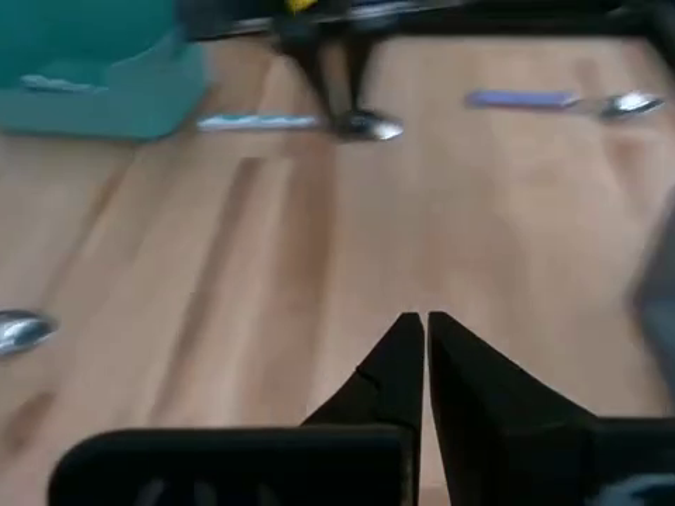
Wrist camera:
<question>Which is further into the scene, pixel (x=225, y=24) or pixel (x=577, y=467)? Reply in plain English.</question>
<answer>Looking at pixel (x=225, y=24) and pixel (x=577, y=467), the one further back is pixel (x=225, y=24).</answer>
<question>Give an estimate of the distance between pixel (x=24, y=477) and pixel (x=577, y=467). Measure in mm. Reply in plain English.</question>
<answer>The real-world distance between pixel (x=24, y=477) and pixel (x=577, y=467) is approximately 287 mm.</answer>
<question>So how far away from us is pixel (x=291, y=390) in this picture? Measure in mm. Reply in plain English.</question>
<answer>The camera's distance to pixel (x=291, y=390) comes out to 259 mm.</answer>
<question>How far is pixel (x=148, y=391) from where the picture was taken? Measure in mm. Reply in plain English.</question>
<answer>Along the camera's viewing axis, pixel (x=148, y=391) is 266 mm out.</answer>
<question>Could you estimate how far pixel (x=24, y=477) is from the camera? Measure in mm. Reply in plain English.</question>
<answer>The depth at pixel (x=24, y=477) is 243 mm.</answer>
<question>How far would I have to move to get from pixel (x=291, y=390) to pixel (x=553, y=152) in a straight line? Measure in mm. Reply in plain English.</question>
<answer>The straight-line distance between pixel (x=291, y=390) and pixel (x=553, y=152) is 287 mm.</answer>
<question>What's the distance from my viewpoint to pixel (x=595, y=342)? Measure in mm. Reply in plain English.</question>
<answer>Relative to the camera, pixel (x=595, y=342) sits at a depth of 260 mm.</answer>
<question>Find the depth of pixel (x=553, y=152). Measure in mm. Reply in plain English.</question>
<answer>Measured from the camera, pixel (x=553, y=152) is 371 mm away.</answer>
